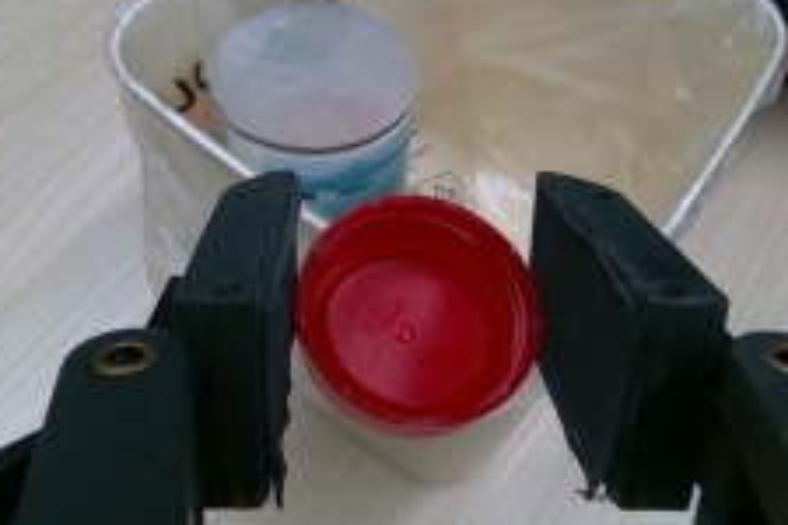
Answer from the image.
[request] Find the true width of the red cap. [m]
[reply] 0.028 m.
